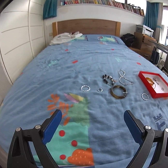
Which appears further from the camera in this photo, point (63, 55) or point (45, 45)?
point (45, 45)

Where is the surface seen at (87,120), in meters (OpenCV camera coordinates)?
(0.011, 0.119, 0.246)

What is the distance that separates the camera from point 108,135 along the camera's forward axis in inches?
7.84

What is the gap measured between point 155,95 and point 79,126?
0.367 meters

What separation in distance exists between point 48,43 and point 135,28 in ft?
7.415

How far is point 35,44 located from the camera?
1.226 meters

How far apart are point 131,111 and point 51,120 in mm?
286

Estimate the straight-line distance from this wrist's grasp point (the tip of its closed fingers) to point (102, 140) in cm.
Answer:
14.4

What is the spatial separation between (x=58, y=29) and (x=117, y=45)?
4.443 ft

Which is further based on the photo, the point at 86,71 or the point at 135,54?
the point at 135,54

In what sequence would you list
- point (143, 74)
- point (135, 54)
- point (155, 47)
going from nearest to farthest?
point (143, 74) < point (135, 54) < point (155, 47)

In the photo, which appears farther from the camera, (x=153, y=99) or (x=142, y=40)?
(x=142, y=40)

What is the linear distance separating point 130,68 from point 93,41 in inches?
36.58

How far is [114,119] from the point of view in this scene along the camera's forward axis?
0.241m

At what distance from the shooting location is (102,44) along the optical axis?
1024mm

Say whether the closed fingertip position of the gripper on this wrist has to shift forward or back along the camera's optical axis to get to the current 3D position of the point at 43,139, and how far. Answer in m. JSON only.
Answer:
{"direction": "back", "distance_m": 0.072}

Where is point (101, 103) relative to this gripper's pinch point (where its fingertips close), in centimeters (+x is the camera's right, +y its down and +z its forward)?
(5.3, 3.3, 16.9)

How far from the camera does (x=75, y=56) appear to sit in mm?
652

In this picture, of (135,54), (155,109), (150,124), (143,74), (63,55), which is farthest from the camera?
(135,54)

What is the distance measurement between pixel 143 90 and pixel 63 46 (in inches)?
41.22

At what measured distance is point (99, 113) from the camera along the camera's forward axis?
264 millimetres

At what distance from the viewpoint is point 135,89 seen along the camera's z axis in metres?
0.329

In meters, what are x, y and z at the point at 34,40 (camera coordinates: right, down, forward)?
(-0.985, -0.852, 1.158)

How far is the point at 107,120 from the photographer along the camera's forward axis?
24.0 centimetres

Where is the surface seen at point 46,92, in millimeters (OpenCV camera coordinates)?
(-177, 39, 341)

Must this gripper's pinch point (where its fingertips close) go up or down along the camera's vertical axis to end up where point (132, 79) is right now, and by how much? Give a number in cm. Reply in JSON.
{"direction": "up", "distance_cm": 6.9}

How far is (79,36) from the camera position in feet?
4.261
